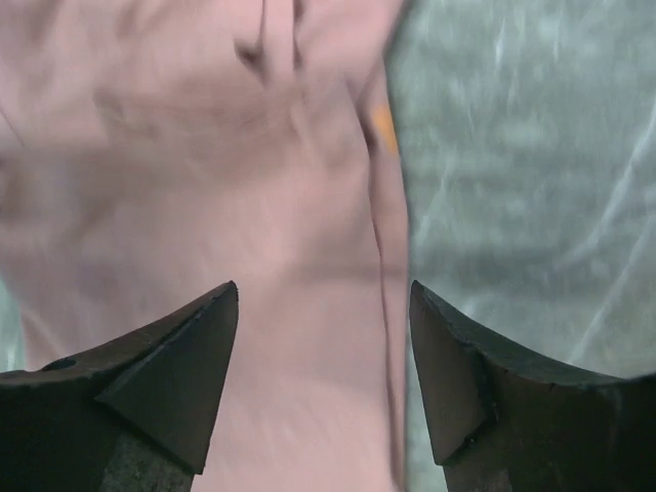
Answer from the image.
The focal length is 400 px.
the spot at pixel (x=424, y=331)-to-spot at pixel (x=465, y=271) depth gap: 3 inches
distance from camera to the spot at pixel (x=90, y=257): 9 inches
the spot at pixel (x=293, y=367) camera distance: 9 inches
the spot at pixel (x=167, y=325) distance from lens: 4 inches
viewer distance to the spot at pixel (x=234, y=77): 8 inches
